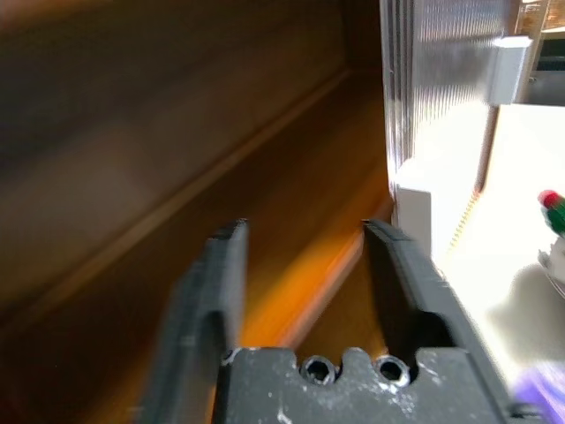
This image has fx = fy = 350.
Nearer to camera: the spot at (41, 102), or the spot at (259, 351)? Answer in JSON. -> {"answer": "spot at (259, 351)"}
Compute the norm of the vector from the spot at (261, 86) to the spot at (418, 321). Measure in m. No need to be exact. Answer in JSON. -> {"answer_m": 0.32}
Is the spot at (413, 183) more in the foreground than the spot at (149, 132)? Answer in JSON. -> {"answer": true}
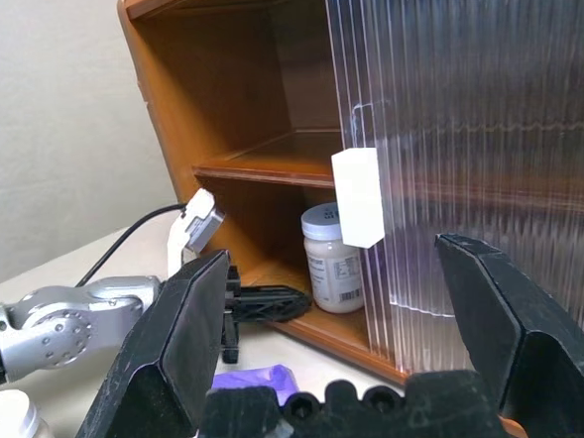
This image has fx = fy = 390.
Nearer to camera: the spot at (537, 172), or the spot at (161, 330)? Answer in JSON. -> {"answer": "spot at (161, 330)"}
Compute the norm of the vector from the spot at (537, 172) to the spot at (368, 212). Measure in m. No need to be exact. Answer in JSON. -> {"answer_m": 0.09}
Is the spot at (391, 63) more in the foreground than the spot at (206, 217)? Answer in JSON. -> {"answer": true}
